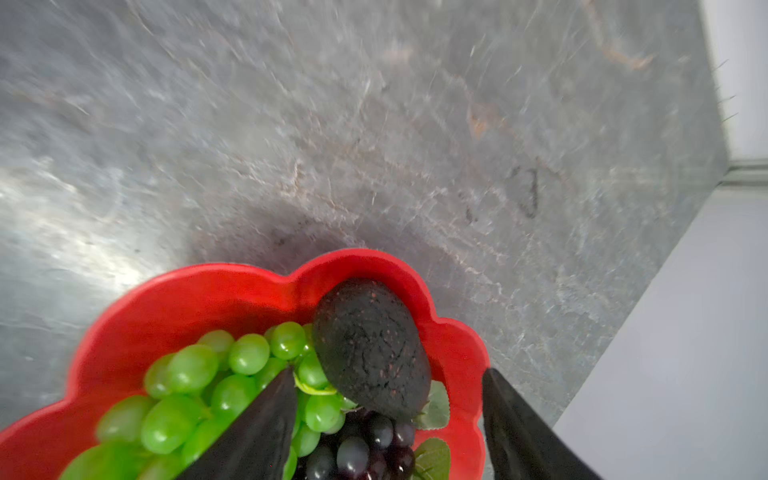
Q1. Does dragging the fruit bowl near (241, 299) rightward take it away from the middle of the image?
A1. no

Q2. With the gripper at the image centre, which of its sides is less likely to bump the fruit bowl near (241, 299), right or left?
A2. right

